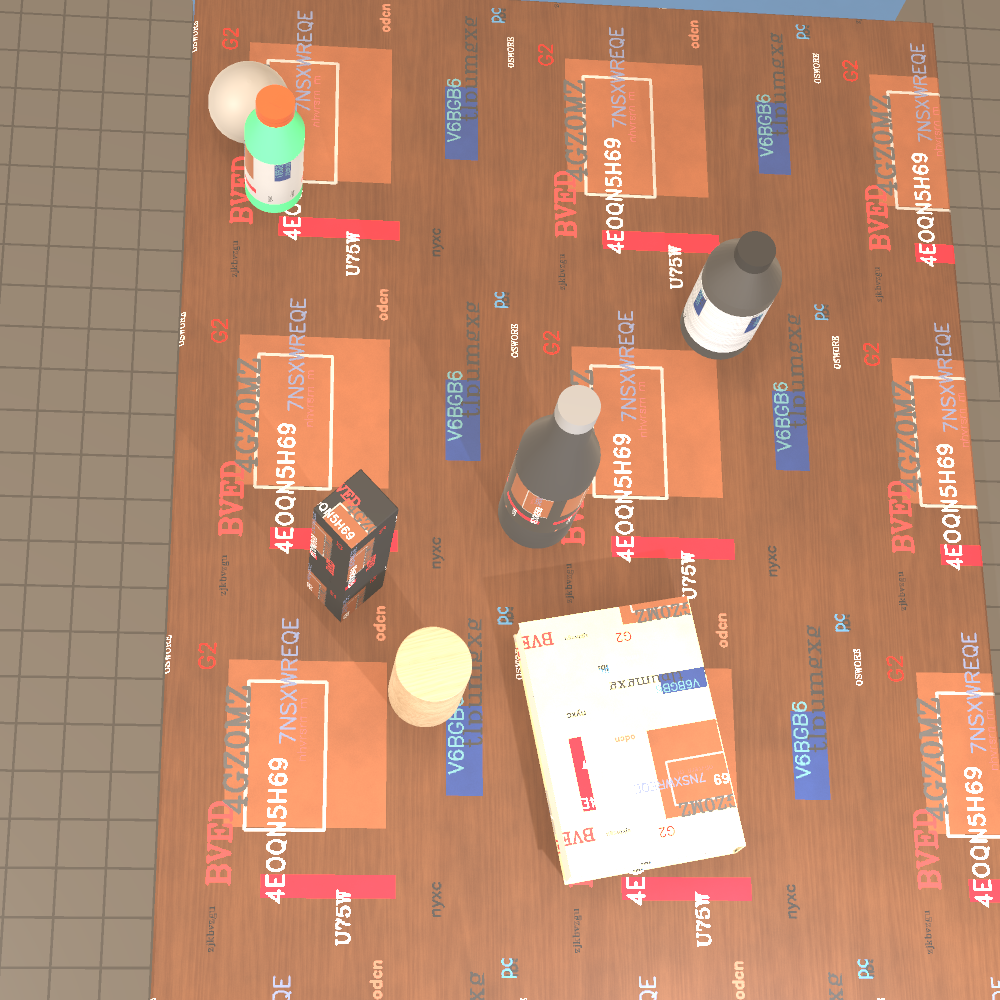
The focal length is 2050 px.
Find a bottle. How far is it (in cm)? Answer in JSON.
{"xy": [731, 296], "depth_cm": 158.2}
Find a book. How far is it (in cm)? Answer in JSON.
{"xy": [627, 740], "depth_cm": 153.3}
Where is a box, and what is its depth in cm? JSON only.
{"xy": [350, 544], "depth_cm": 139.6}
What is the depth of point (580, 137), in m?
1.735
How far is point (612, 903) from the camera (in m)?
1.527
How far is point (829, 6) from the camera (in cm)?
194.0
